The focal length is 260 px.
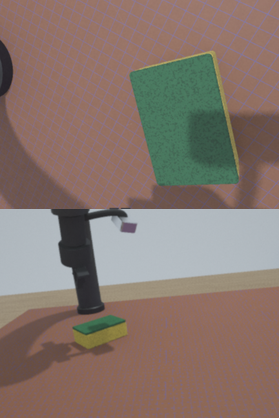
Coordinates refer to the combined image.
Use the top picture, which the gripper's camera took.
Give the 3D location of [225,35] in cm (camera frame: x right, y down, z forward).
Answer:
(7.6, -6.1, 23.3)

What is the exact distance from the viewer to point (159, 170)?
0.243 m

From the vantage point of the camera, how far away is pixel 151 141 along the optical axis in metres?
0.238

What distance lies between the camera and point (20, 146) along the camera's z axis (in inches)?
13.99

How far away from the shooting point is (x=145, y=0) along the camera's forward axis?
24.8 cm

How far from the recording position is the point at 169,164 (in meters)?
0.238

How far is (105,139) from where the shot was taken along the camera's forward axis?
0.304m

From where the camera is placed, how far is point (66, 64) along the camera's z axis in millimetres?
297

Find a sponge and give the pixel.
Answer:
(186,121)

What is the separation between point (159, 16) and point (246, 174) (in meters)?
0.173

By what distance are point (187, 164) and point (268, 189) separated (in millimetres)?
86

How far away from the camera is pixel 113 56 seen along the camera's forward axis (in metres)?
0.274

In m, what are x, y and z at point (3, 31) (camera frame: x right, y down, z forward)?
(-0.174, -0.093, 0.317)
